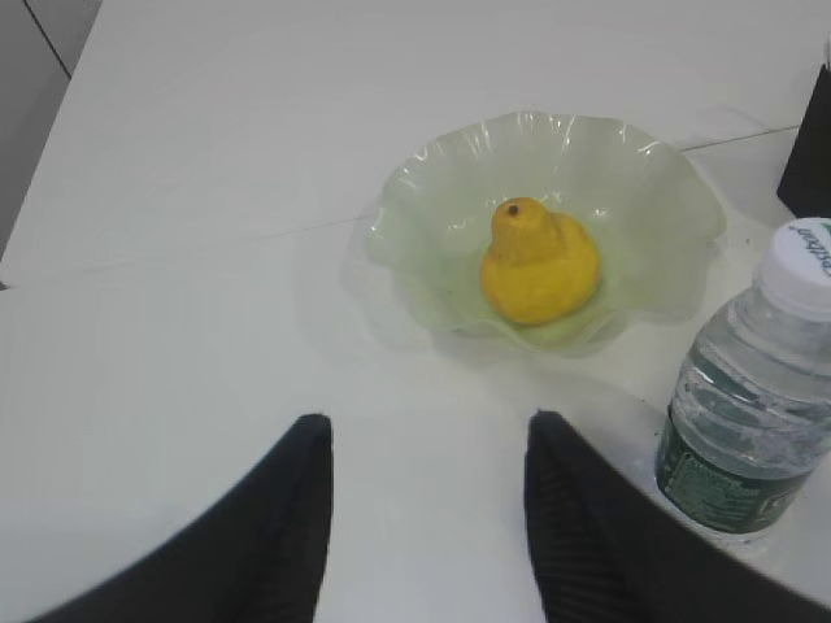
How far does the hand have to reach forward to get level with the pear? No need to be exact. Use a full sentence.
The pear lies ahead of the gripper tips, along the gripper axis, by 10 inches.
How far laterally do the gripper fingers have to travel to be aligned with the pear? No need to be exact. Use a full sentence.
The lateral offset of the pear from the gripper fingertips is 3 inches to the right.
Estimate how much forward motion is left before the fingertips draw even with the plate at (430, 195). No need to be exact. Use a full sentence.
Looking down the gripper's axis, the fingertips are behind the plate by 14 inches.
